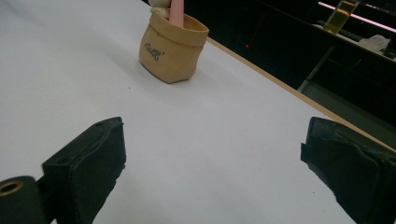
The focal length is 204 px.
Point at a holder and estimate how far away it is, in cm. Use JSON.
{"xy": [173, 47], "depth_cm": 24.8}
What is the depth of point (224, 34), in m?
1.678
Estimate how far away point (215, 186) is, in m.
0.170
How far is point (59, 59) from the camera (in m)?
0.241
